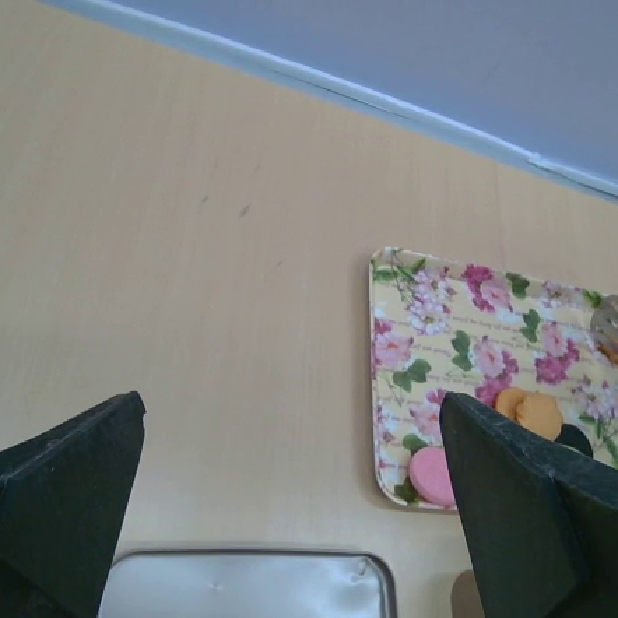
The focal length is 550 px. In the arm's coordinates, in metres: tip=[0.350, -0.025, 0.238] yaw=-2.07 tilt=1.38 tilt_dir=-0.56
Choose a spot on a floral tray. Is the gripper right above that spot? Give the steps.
Floral tray: pixel (474, 329)
Spot straight below the gripper: (189, 528)
Error right in the picture ≈ 0.225 m
Error up in the picture ≈ 0.174 m
Picture right, in the arm's axes = (cos(yaw), sin(yaw)) = (cos(-2.07), sin(-2.07)) = (-0.479, -0.878)
Picture up, in the arm's axes = (-sin(yaw), cos(yaw)) = (0.878, -0.479)
Move = error right * picture right + error up * picture up = 0.225 * (-0.479, -0.878) + 0.174 * (0.878, -0.479) = (0.045, -0.281) m
Target = tip + move = (0.350, -0.025) + (0.045, -0.281) = (0.395, -0.306) m
Length of the move = sqrt(0.045^2 + (-0.281)^2) = 0.285 m
Lined up (within 0.02 m)? 0.285 >= 0.02, so no
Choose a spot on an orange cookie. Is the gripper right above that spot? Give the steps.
Orange cookie: pixel (540, 415)
Spot straight below the gripper: (189, 528)
Error right in the picture ≈ 0.260 m
Error up in the picture ≈ 0.092 m
Picture right, in the arm's axes = (cos(yaw), sin(yaw)) = (cos(-2.07), sin(-2.07)) = (-0.479, -0.878)
Picture up, in the arm's axes = (-sin(yaw), cos(yaw)) = (0.878, -0.479)
Move = error right * picture right + error up * picture up = 0.260 * (-0.479, -0.878) + 0.092 * (0.878, -0.479) = (-0.044, -0.272) m
Target = tip + move = (0.350, -0.025) + (-0.044, -0.272) = (0.306, -0.297) m
Length of the move = sqrt((-0.044)^2 + (-0.272)^2) = 0.276 m
Lined up (within 0.02 m)? 0.276 >= 0.02, so no
